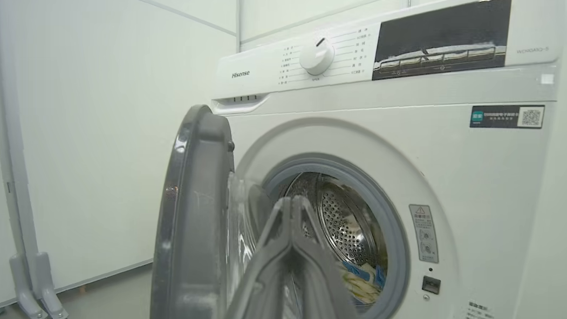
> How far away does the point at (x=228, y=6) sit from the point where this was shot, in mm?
1252 millimeters
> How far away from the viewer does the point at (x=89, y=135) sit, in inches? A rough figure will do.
40 inches
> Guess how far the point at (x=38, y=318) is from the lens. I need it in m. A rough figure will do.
0.85 meters
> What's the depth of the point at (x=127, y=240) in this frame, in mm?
1173 millimeters
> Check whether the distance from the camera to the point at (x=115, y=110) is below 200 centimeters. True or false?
true
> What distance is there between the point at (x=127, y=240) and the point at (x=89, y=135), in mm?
472 millimeters
